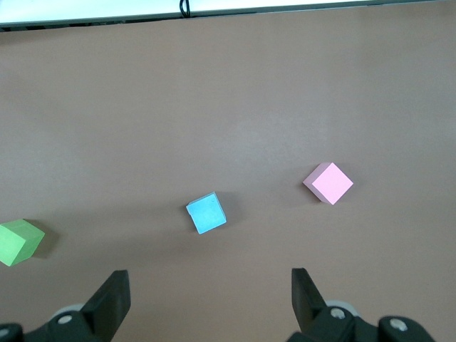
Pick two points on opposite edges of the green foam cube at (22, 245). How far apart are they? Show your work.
Real size ≈ 8.4 cm
Opposite edges: (22, 219), (22, 261)
Size in pixels = 261 - 219 = 42 px
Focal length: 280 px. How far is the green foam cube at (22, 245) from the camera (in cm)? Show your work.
Distance = focal length · real size / size in pixels = 280 · 8.4 / 42 = 56.0 cm
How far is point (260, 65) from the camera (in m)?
0.59
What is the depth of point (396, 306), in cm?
60.9
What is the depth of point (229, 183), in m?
0.60
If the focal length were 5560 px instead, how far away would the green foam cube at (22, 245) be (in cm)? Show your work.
Distance = focal length · real size / size in pixels = 5560 · 8.4 / 42 = 1112.0 cm
